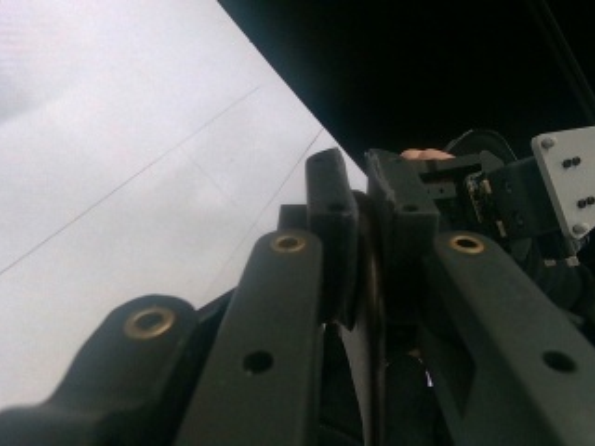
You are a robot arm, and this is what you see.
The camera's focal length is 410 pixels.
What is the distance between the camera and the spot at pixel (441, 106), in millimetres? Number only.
1089

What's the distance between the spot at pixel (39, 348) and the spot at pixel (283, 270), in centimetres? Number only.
18.8

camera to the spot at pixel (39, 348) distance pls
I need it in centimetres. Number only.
20.6

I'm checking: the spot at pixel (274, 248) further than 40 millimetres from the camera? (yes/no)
Yes.

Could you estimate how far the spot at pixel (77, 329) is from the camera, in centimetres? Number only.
22.1

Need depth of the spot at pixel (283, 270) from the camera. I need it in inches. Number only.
2.9

